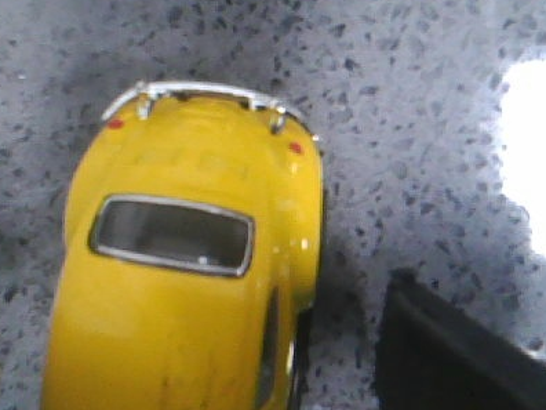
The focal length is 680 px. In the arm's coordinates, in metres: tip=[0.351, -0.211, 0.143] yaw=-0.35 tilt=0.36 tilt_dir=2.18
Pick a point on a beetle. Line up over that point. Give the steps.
Beetle: at (178, 338)
Going straight down, the gripper lands at: (176, 366)
Offset right in the image ~ 0.006 m
Offset up in the image ~ 0.015 m
Image right, in the arm's axes = (cos(yaw), sin(yaw)) = (cos(-0.35), sin(-0.35)) = (0.939, -0.343)
Image up, in the arm's axes = (-sin(yaw), cos(yaw)) = (0.343, 0.939)
Move = offset right * image right + offset up * image up = 0.006 * (0.939, -0.343) + 0.015 * (0.343, 0.939) = (0.011, 0.012) m
Target = tip + move = (0.351, -0.211) + (0.011, 0.012) = (0.362, -0.199) m
Length of the move = sqrt(0.011**2 + 0.012**2) = 0.016 m
Lined up to begin with (within 0.02 m)? 0.016 < 0.02, so yes
